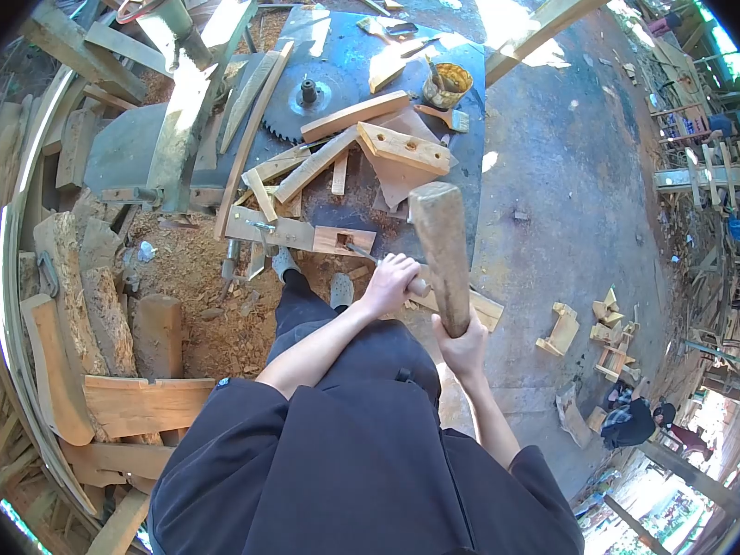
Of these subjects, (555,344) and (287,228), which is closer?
(287,228)

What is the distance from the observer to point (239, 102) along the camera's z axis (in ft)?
2.130

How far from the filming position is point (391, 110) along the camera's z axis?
658mm

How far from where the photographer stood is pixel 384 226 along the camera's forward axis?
734mm

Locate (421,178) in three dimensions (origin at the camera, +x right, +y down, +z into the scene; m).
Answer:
(0.126, -0.247, 0.671)

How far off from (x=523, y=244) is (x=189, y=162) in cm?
170.5

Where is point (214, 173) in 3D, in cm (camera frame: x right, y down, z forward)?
(-42.4, -28.9, 65.9)

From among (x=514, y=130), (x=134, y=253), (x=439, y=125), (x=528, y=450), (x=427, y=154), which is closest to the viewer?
(x=528, y=450)

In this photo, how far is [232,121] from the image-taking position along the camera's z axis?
25.80 inches

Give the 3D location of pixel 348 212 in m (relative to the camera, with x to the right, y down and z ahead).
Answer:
(-0.056, -0.168, 0.725)

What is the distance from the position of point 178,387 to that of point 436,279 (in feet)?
4.931

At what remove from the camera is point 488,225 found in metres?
1.517

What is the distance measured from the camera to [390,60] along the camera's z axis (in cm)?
67.5

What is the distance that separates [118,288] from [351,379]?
167.9 cm

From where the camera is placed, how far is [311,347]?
45.6 cm

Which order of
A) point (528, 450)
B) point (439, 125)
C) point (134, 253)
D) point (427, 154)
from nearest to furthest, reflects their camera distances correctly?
point (528, 450) < point (427, 154) < point (439, 125) < point (134, 253)

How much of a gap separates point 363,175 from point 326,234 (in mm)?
191

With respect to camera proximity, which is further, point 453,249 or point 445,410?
point 445,410

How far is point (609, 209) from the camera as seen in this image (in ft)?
5.261

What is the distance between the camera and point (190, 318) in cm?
134.1

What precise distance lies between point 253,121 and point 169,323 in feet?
3.772

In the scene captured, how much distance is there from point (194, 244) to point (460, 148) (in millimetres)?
1380
